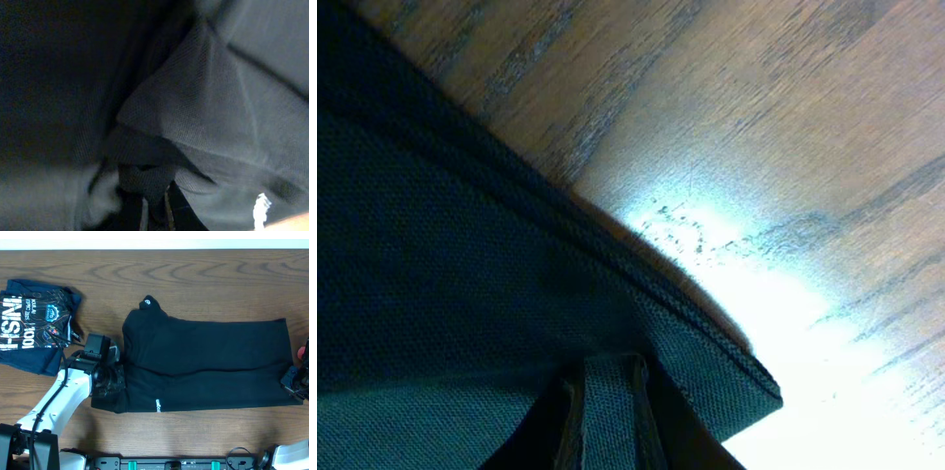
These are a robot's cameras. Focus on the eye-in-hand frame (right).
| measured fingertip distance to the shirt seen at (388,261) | 5 cm |
